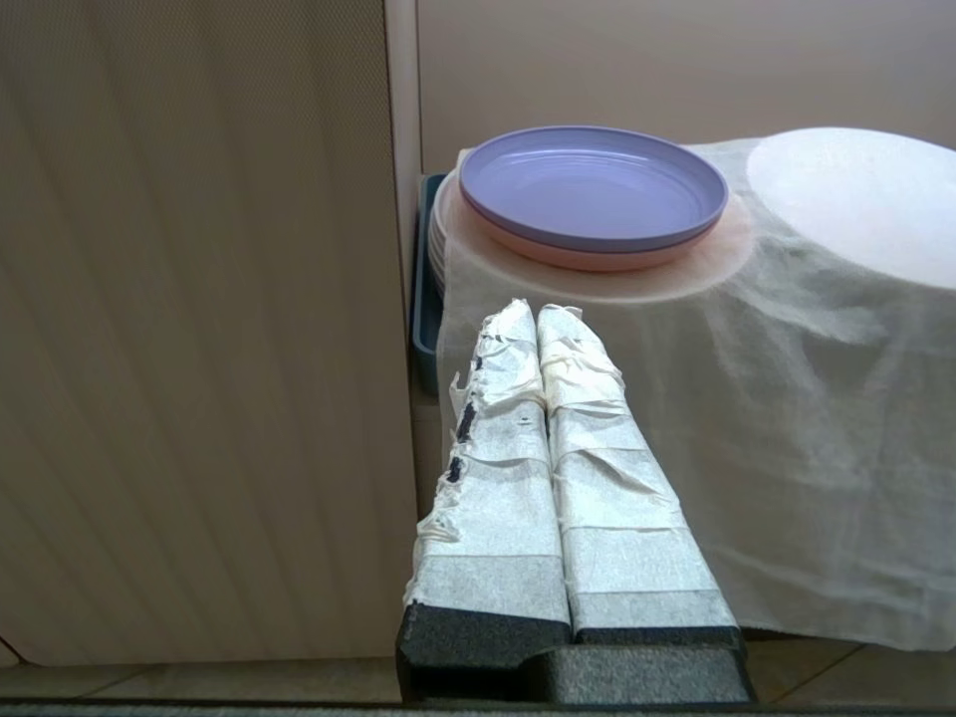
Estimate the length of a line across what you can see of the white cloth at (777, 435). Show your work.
Real size ≈ 42.6 cm
Edge pixels: (777, 136), (777, 628)
Size in pixels = 628 - 136 = 492 px
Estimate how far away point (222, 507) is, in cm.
49.2
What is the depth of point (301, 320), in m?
0.371
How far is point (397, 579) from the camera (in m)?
0.570
